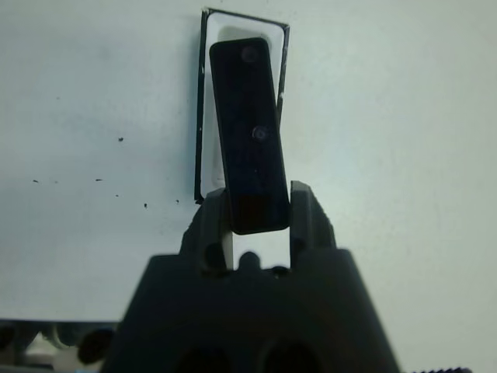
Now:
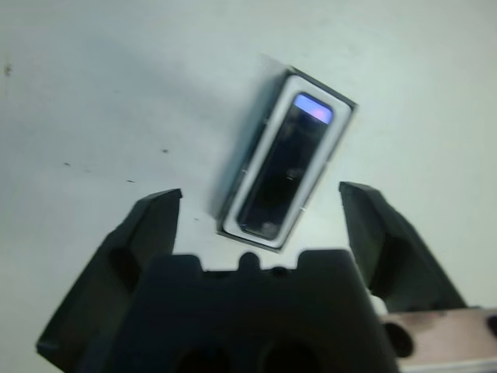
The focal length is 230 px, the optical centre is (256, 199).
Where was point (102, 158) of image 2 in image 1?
[64, 166]
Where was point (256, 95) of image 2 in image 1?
[189, 55]
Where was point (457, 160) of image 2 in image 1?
[424, 57]
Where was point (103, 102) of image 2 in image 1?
[47, 111]
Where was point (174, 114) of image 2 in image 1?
[116, 100]
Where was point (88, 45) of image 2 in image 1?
[18, 64]
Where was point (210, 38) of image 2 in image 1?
[125, 15]
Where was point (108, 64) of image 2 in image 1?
[40, 74]
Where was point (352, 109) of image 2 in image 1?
[284, 31]
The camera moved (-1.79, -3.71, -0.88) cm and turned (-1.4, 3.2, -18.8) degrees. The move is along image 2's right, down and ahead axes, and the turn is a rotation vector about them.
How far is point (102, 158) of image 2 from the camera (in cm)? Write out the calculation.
Same point in image 1: (64, 166)
Lens distortion: small
Corrected for the turn = (64, 166) rotated by (1.4, -3.2, 18.8) degrees = (63, 93)
Shift in y = 93 - 158 = -65 px
Pixels from centre = 93 - 199 = -106 px
Depth = (focal length · move down - pixels from centre · move ahead) / shift = (230 · (-3.71) - (-106) · (-0.88)) / (-65) = (-853.3 - 93.28) / (-65) = -946.58 / (-65) = 14.6 cm
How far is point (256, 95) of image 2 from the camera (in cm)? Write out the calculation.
Same point in image 1: (189, 55)
Lens distortion: small
Corrected for the turn = (189, 55) rotated by (1.4, -3.2, 18.8) degrees = (227, 29)
Shift in y = 29 - 95 = -66 px
Pixels from centre = 29 - 199 = -170 px
Depth = (focal length · move down - pixels from centre · move ahead) / shift = (230 · (-3.71) - (-170) · (-0.88)) / (-66) = (-853.3 - 149.6) / (-66) = -1002.9 / (-66) = 15.2 cm
